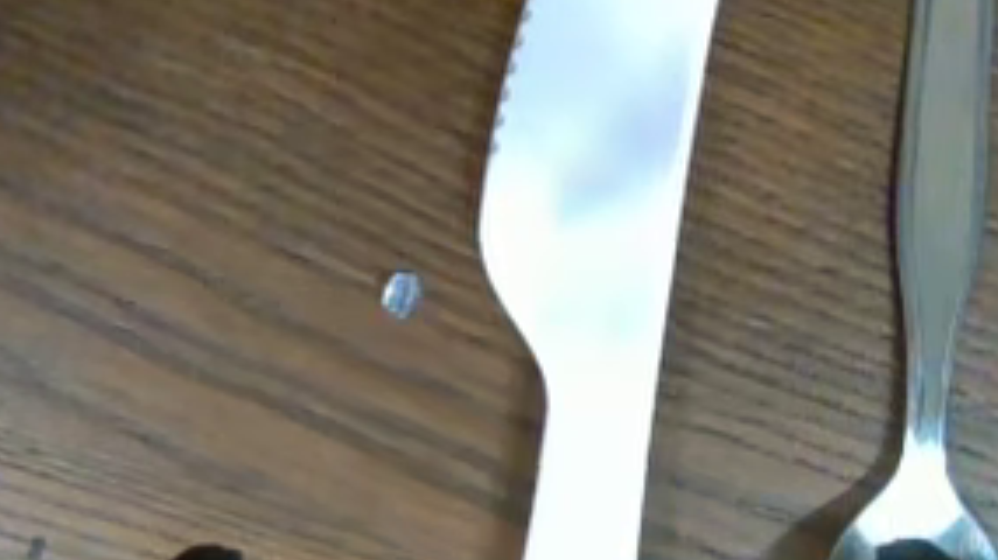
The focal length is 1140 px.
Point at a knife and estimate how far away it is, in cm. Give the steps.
Pixel: (621, 5)
Opposite edges: (482, 220), (673, 248)
Size in pixels = √((673 − 482)² + (248 − 220)²) = 193 px
Physical size ≈ 2.2 cm
Depth = focal length × physical size ÷ size in pixels = 1140 × 2.2 ÷ 193 = 13.0 cm
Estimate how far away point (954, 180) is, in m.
0.132
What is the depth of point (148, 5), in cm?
12.8
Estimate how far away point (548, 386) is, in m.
0.135
